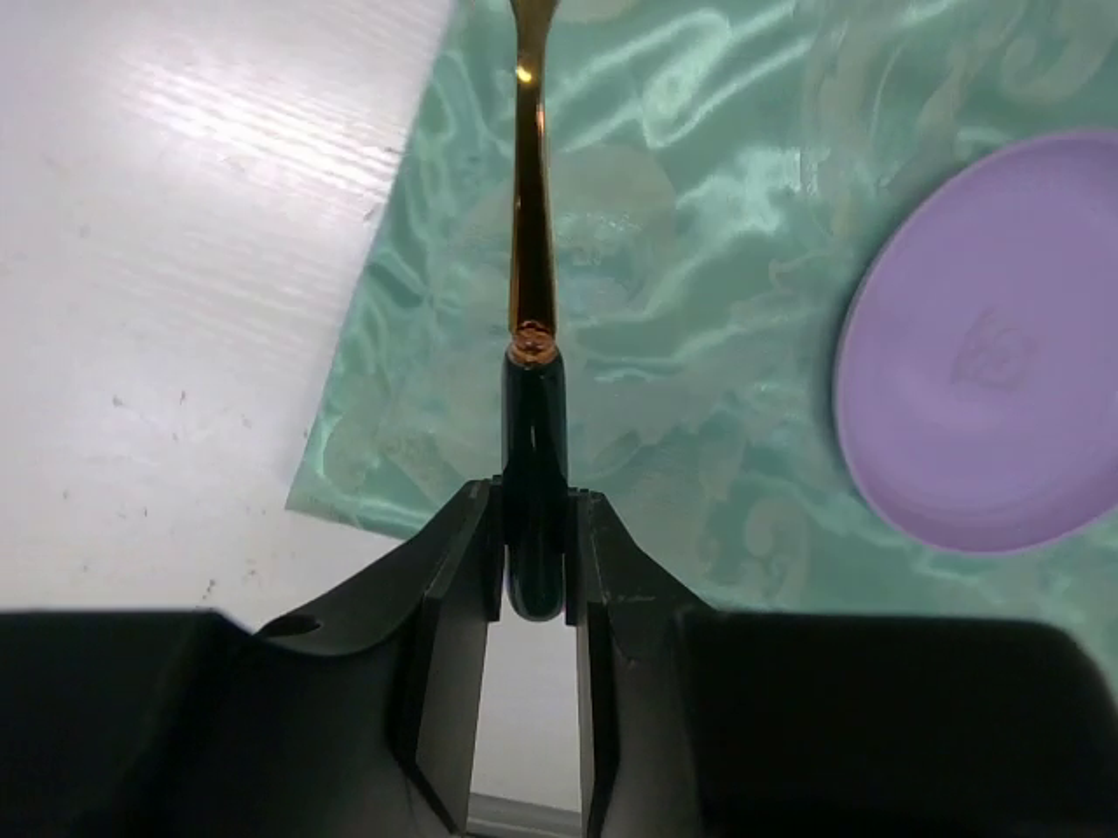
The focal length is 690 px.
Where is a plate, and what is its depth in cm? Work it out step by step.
Location: (975, 374)
Edge pixels: (975, 164), (975, 552)
Apparent size = 552 - 164 = 388 px
Actual size ≈ 19.3 cm
Depth = focal length * actual size / apparent size = 690 * 19.3 / 388 = 34.3 cm
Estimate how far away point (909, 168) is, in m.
0.297
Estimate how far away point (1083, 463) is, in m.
0.356
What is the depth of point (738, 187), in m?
0.289
